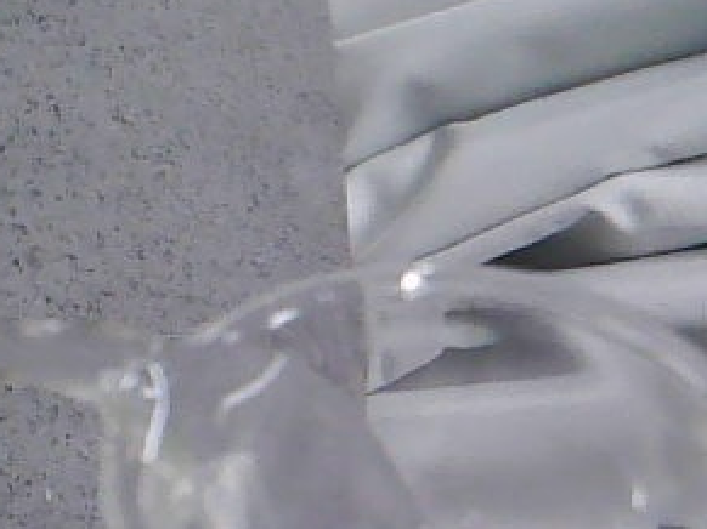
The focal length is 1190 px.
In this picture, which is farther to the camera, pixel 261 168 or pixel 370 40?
pixel 370 40

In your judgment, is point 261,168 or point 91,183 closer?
point 91,183

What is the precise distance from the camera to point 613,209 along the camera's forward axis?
1.652 feet

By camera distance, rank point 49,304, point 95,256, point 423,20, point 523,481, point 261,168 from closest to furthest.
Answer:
1. point 523,481
2. point 49,304
3. point 95,256
4. point 261,168
5. point 423,20

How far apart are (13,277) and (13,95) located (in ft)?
0.185

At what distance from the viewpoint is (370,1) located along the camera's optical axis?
589mm

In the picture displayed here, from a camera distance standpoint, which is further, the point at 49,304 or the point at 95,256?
the point at 95,256

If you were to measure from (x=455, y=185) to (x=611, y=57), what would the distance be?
0.093 meters

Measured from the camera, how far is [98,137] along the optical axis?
41.2 cm

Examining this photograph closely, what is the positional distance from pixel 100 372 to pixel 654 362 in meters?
0.273

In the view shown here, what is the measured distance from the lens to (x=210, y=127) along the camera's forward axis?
1.566 feet

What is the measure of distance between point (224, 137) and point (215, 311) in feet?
0.242

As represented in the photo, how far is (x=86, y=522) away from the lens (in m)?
0.381

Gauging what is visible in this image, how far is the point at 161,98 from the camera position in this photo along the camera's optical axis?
44.9 cm

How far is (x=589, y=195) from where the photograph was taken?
508mm

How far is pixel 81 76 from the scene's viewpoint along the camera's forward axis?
40.7 centimetres

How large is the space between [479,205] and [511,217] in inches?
0.80

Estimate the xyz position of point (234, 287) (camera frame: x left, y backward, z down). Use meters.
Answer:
(0.047, -0.480, 0.009)

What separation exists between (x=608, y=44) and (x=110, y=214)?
24.9 centimetres

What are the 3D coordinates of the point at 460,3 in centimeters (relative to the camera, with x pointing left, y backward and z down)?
(-5.1, -56.6, -12.4)

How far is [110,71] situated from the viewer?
0.422 m

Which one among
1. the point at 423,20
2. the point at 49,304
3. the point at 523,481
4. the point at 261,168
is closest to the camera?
the point at 523,481

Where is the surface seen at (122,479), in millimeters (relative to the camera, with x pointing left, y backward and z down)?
(16, -85, 15)
